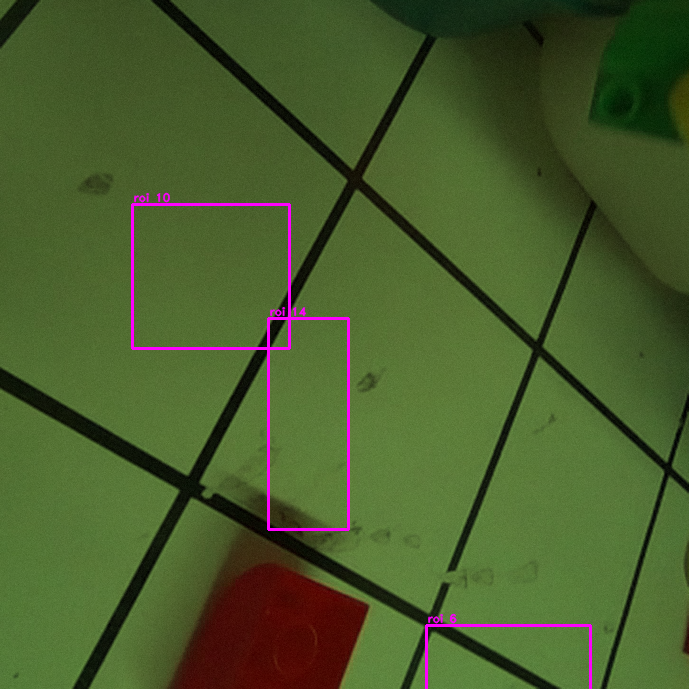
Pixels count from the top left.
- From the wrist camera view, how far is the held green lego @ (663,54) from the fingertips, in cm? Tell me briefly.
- 14.3 cm away.
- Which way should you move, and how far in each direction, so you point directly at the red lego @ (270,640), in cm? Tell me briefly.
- 1.1 cm to the left and 9.2 cm down to line up with the red lego @ (270,640).
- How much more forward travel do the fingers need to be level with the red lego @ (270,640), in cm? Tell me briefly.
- 5.3 cm in the pointing direction.
